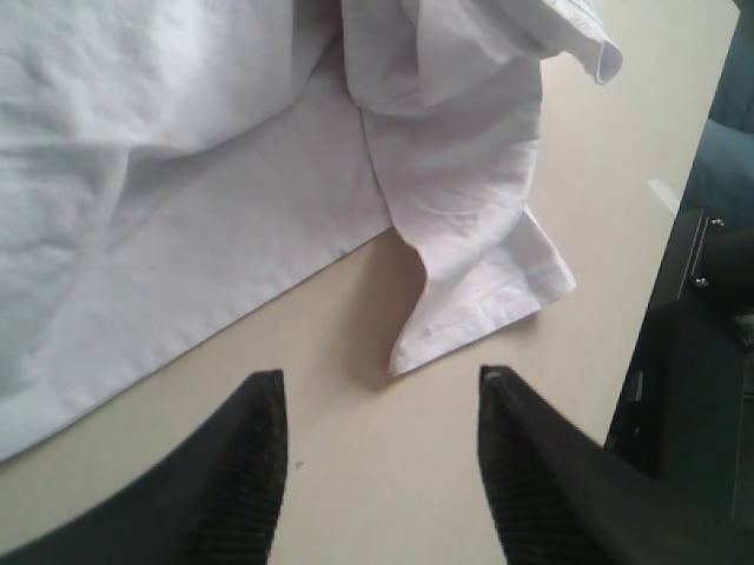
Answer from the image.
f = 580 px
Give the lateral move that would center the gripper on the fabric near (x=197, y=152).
left 8.8cm
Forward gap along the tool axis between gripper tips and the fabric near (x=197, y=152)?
18.2cm
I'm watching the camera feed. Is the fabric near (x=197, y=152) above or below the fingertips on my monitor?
above
